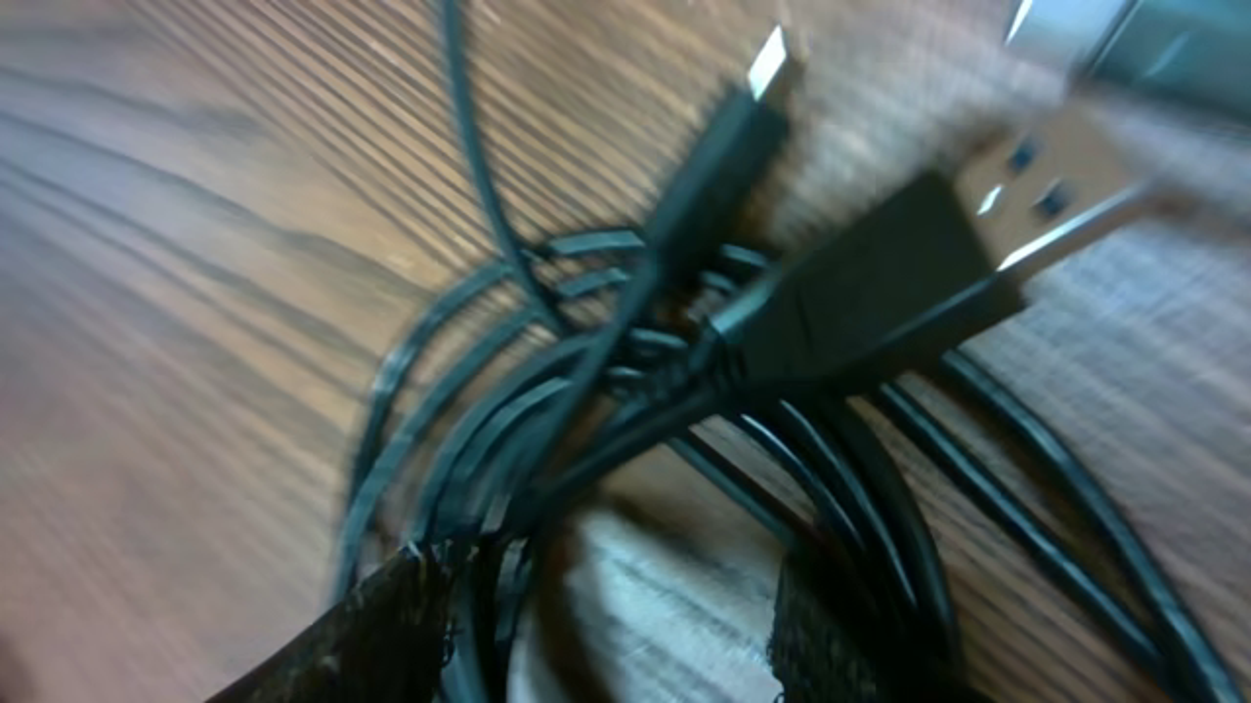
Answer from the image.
Q: The USB plug seen at <905, 284> less wide than 44 mm? Format: JSON
A: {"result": true}
Q: What is the distance between the camera and the USB plug seen at <905, 284> in mm? Format: JSON
A: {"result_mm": 83}
